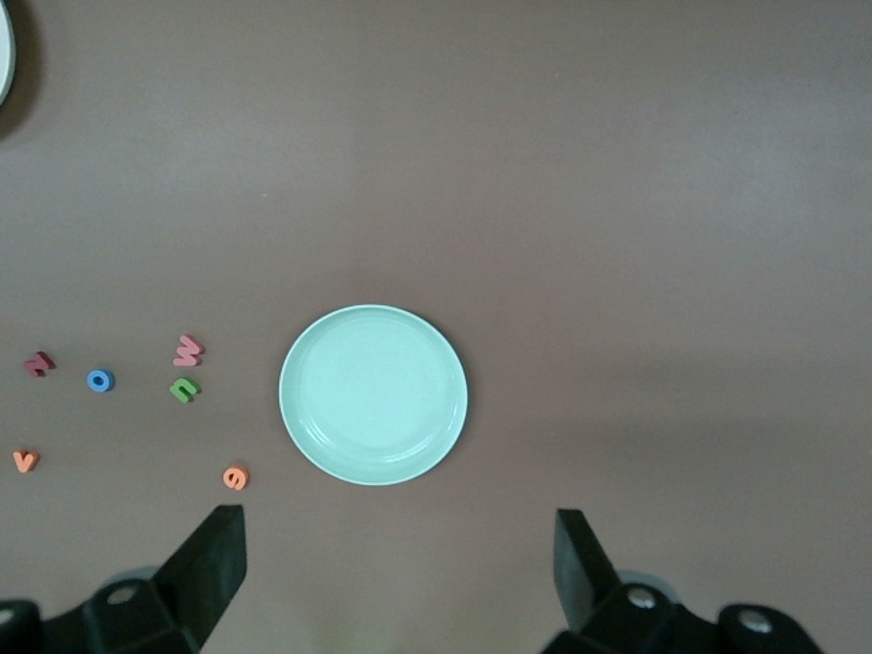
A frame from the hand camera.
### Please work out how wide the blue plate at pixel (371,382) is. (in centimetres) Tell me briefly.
My estimate is 19.8 cm.

